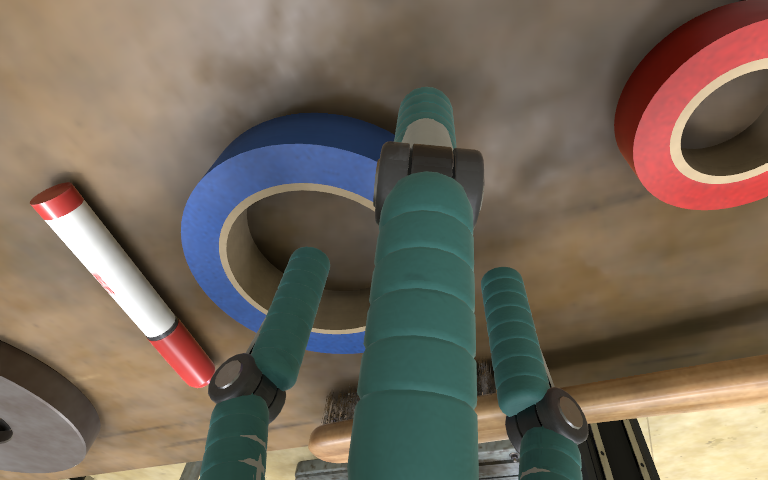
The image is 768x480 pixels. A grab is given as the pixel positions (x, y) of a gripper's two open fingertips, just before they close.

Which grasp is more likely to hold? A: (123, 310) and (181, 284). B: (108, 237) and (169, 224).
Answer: A

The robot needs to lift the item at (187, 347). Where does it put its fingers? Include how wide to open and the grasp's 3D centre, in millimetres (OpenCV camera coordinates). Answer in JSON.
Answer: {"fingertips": [[121, 319], [208, 304]], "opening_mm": 57, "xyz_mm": [-120, 39, 237]}

